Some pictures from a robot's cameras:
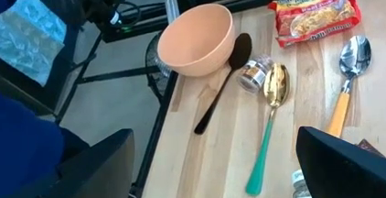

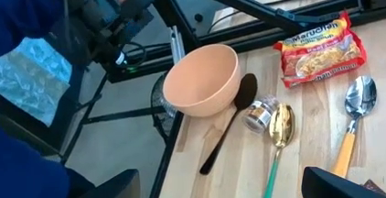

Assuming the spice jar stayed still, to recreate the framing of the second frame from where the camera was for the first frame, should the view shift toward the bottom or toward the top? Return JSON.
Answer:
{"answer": "toward the top"}
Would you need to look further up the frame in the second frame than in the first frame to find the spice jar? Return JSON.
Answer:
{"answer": "no"}
